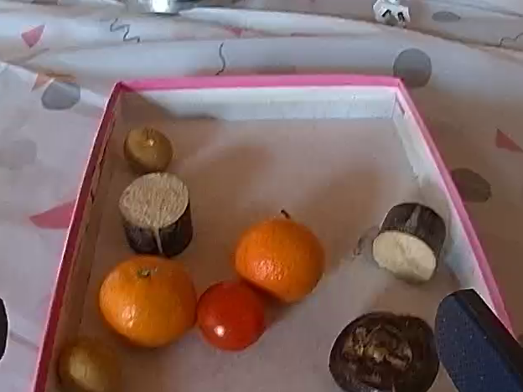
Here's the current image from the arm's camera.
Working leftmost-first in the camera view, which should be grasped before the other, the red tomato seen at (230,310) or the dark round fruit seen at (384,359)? the red tomato
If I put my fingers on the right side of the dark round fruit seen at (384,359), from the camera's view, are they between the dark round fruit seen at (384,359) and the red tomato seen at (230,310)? no
